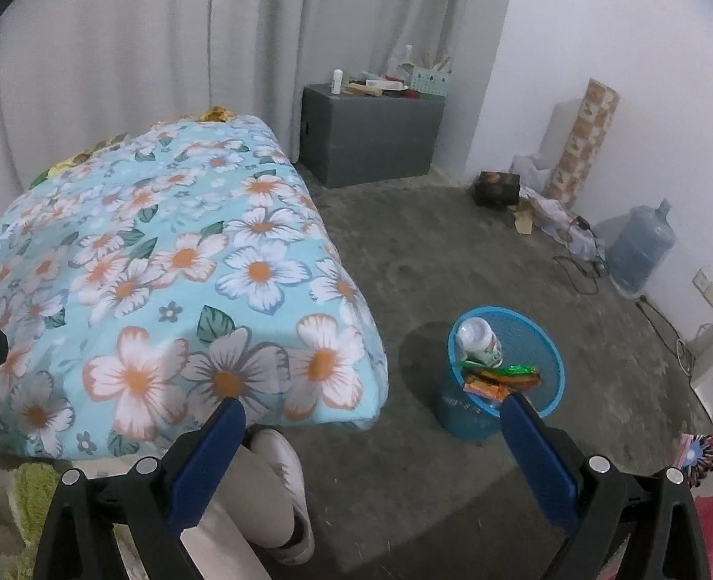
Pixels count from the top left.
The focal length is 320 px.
Input: Guess how far the spot at pixel (304, 429) is from the lens.
(A) 58.4 cm
(B) 29.8 cm
Output: (A)
Input: In terms of depth, which comes first from the camera: the spot at pixel (474, 439) or the white bottle near (479, 340)?
(A) the spot at pixel (474, 439)
(B) the white bottle near (479, 340)
Output: (B)
Input: What's the range from the camera to the spot at pixel (407, 539)?
(A) 10.1 cm
(B) 45.3 cm
(C) 21.4 cm
Output: (B)
Input: What distance is the spot at pixel (372, 164) from the camera at?
(A) 125.1 cm
(B) 72.8 cm
Output: (A)
Input: For this image, determine the depth of the spot at pixel (480, 530).
(A) 46.2 cm
(B) 93.3 cm
Output: (A)
Input: does the spot at pixel (499, 450) sit closer to the lens than the spot at pixel (478, 143) does
(A) Yes
(B) No
Output: (A)
